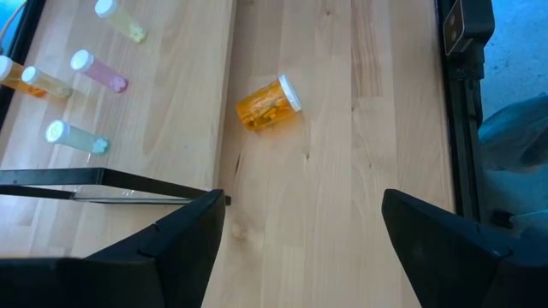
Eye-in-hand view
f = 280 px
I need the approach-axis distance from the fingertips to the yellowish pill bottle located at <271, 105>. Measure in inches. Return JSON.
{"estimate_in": 8.6}
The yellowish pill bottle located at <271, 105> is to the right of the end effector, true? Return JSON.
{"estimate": false}
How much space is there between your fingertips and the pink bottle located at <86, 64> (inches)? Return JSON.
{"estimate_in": 13.4}
